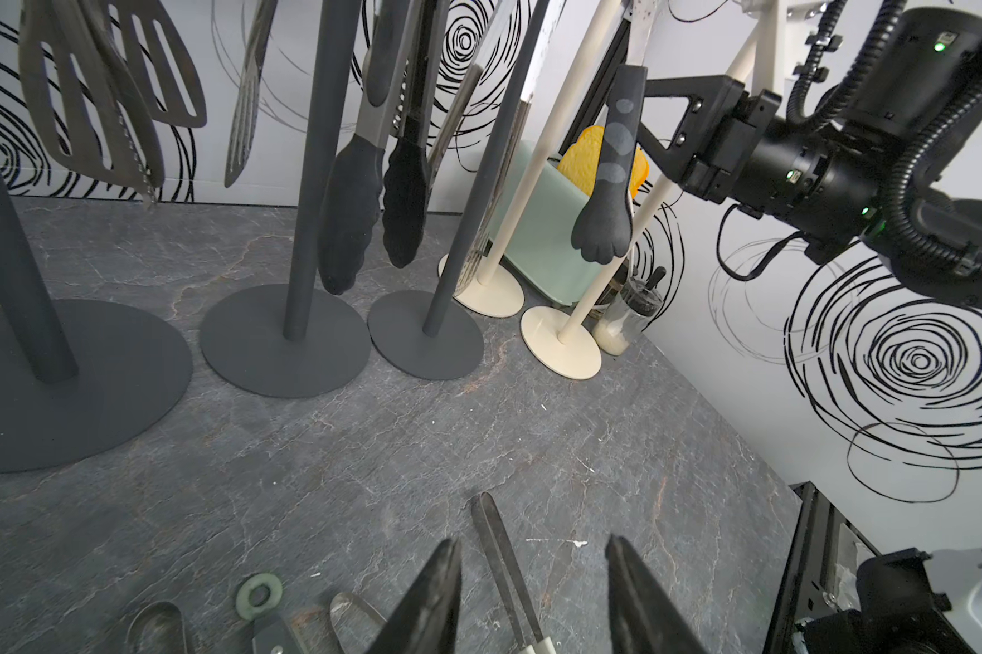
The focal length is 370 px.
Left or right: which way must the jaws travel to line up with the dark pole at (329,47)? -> Left
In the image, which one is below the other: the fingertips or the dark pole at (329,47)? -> The fingertips
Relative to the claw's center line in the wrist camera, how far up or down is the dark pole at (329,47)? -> Up by 13.2 cm
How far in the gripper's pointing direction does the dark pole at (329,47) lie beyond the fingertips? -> Around 20.7 cm
